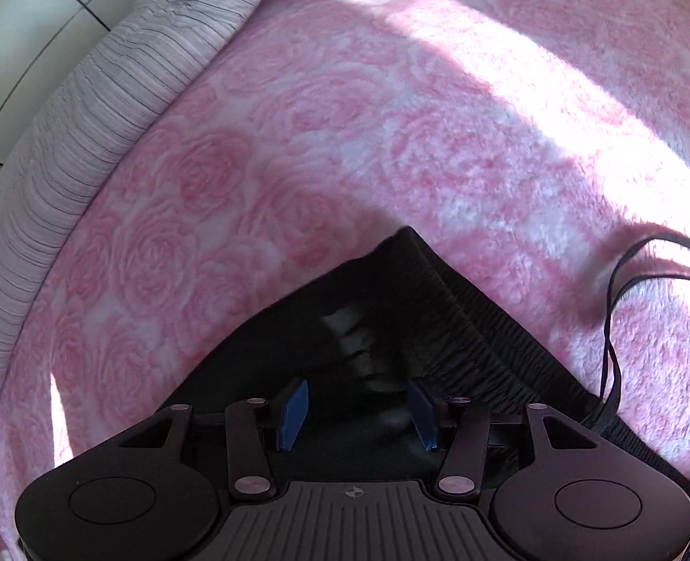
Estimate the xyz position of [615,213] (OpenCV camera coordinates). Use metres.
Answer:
(0.175, -0.048, 0.174)

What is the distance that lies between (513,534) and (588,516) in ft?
0.05

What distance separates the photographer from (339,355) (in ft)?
0.56

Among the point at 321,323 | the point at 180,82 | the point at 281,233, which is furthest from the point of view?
the point at 180,82

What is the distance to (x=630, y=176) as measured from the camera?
0.577ft

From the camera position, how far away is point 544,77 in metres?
0.22

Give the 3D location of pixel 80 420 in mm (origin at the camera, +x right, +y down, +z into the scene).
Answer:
(-285, 142, 271)

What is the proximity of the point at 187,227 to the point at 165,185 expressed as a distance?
0.08 m

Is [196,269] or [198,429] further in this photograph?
[196,269]

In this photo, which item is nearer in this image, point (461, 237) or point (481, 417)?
point (481, 417)

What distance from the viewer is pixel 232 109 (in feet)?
1.07

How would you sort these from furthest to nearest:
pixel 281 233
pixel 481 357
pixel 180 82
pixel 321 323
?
pixel 180 82 > pixel 281 233 > pixel 321 323 > pixel 481 357

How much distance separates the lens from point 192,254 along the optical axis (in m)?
0.28

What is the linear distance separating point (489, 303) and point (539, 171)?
108 millimetres

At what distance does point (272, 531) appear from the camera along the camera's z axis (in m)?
0.04

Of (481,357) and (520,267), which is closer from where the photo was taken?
(481,357)

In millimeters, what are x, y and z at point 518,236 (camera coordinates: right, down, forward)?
(105, -28, 192)

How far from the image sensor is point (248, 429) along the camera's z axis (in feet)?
0.26

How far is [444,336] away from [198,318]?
187 millimetres

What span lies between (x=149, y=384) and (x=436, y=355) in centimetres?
23.5

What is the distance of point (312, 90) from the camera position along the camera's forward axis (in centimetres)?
29.7

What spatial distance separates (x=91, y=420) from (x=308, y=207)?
0.988ft

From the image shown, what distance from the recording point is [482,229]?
0.20 meters
